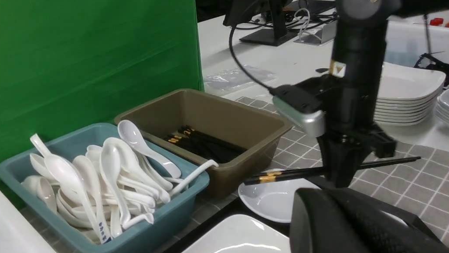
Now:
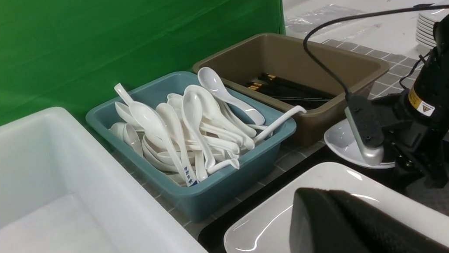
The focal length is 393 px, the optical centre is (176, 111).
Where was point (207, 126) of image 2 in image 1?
[125, 179]
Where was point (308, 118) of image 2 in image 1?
[221, 172]
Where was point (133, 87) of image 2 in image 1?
[51, 138]
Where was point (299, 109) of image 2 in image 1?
[212, 162]
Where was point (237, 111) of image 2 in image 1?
[155, 164]
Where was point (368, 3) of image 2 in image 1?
[277, 65]
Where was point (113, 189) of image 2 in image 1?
[19, 249]
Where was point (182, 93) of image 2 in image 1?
[101, 145]
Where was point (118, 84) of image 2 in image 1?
[35, 135]
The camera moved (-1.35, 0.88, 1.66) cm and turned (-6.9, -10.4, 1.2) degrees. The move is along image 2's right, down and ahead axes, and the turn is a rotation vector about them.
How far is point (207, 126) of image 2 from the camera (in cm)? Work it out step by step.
Same point in image 1: (125, 179)
Lens distortion: small
Without the rotation = (125, 179) rotated by (6.9, 10.4, -1.2) degrees = (198, 131)
Disparity in x = 198 - 207 = -9 px, too small to triangulate
Depth ≈ 61.3 cm
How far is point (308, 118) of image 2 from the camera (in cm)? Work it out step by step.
Same point in image 1: (221, 172)
Lens distortion: small
Without the rotation = (221, 172) rotated by (6.9, 10.4, -1.2) degrees = (296, 124)
Disparity in x = 296 - 308 = -12 px
Pixels from centre = 296 - 176 = 120 px
Depth = (focal length * move right - pixels from centre * move ahead) / disparity = (393 * (-1.35) - 120 * 1.66) / (-12) = (-530.55 - 199.2) / (-12) = -729.75 / (-12) = 60.8 cm
